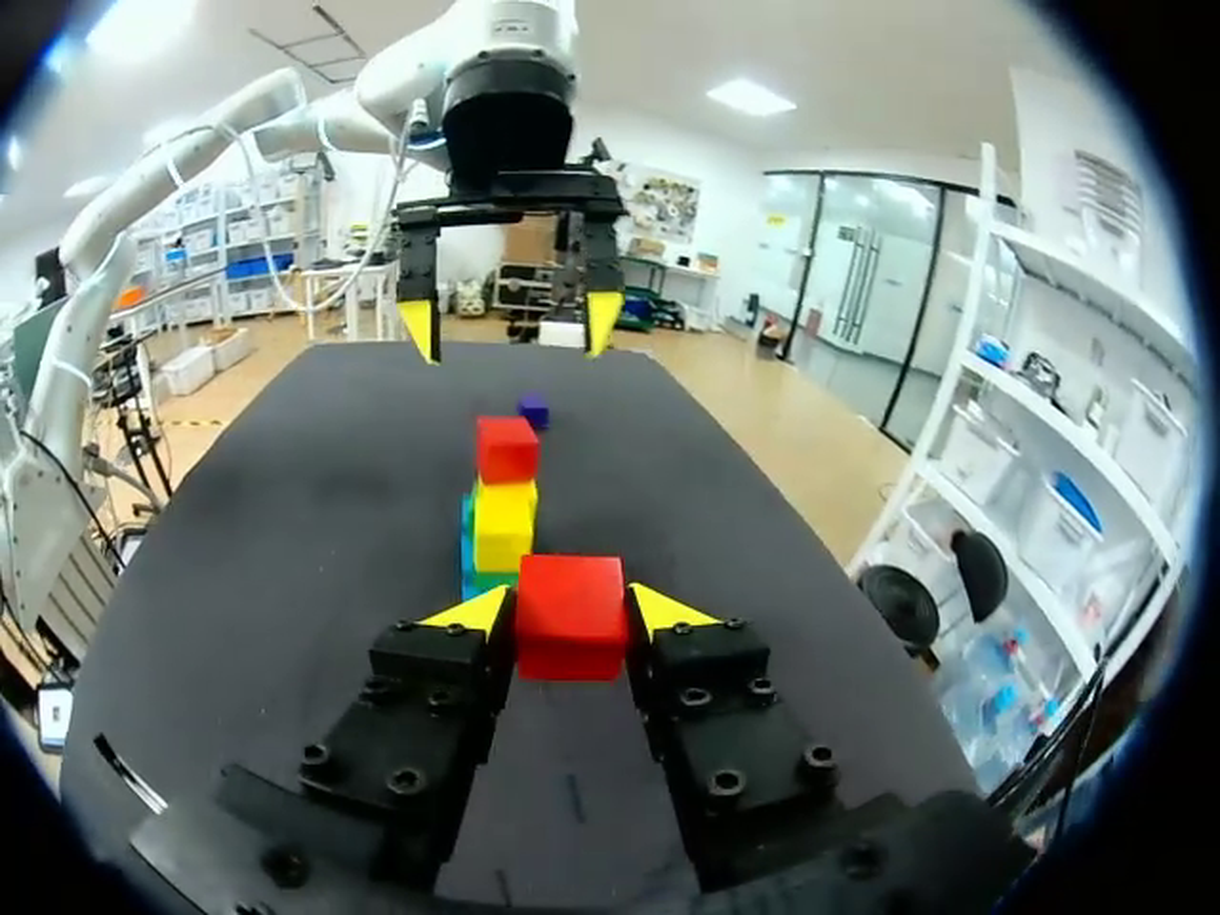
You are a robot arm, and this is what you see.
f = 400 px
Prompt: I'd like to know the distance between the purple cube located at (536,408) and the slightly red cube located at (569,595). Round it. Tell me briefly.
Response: About 37 centimetres apart.

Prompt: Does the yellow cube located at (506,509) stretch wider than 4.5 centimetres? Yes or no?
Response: No.

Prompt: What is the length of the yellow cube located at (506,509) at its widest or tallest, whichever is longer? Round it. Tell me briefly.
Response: 5 centimetres, roughly.

